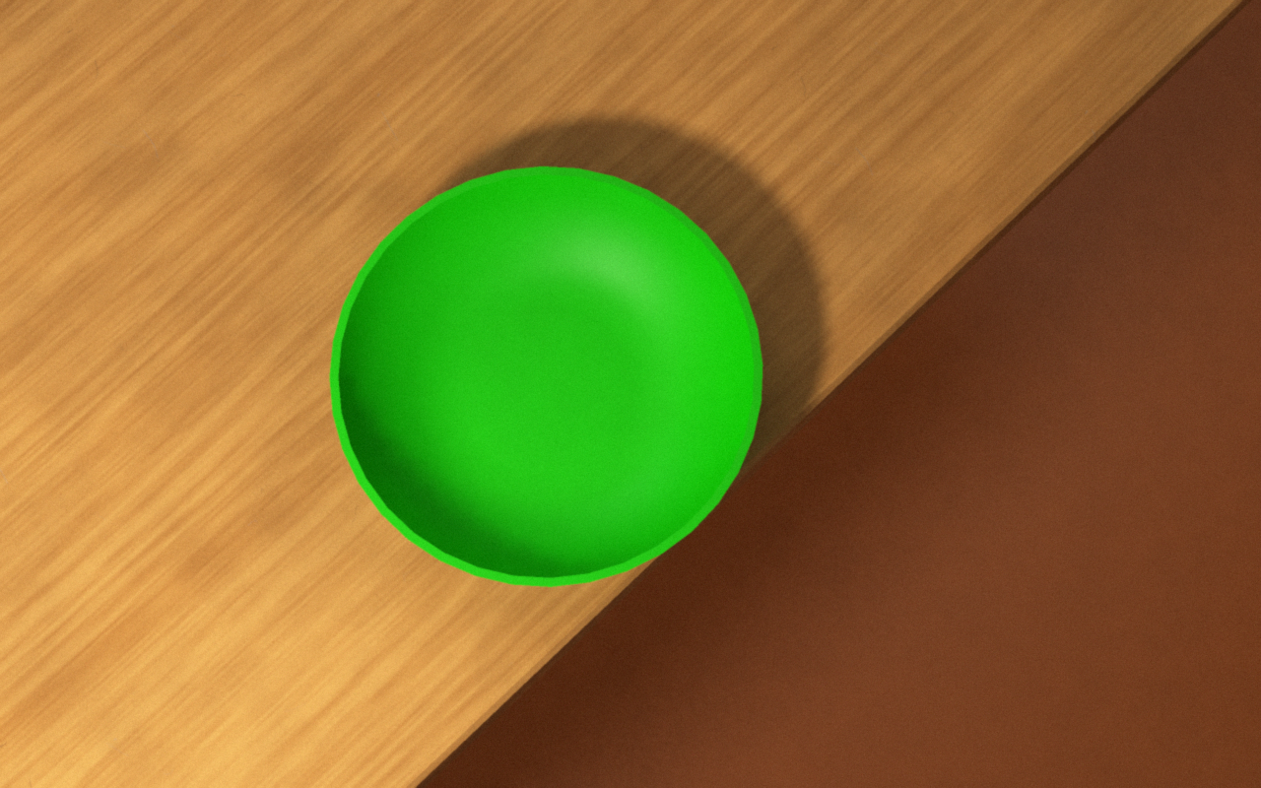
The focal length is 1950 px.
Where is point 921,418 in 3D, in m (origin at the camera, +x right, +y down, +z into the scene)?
(0.230, 0.019, 1.542)

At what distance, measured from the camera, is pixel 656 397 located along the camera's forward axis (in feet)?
2.251

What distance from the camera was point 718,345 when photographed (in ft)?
2.219

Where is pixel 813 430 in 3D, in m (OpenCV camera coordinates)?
(0.144, 0.029, 1.539)

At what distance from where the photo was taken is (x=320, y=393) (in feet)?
2.262

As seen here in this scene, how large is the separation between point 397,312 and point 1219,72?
111.6 cm

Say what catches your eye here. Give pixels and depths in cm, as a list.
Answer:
- bowl (546, 376): 68.7 cm

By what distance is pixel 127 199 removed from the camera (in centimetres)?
70.5

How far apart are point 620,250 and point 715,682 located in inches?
33.49

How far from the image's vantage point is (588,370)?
0.688 m

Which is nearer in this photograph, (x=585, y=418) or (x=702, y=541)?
(x=585, y=418)

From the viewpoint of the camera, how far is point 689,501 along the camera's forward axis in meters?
0.659

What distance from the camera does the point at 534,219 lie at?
68.7 centimetres

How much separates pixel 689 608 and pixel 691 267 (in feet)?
2.799

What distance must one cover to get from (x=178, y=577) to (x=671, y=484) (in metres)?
0.173

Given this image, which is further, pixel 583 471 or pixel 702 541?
pixel 702 541

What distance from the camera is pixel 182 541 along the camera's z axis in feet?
2.221

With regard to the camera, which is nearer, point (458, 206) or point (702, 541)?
point (458, 206)
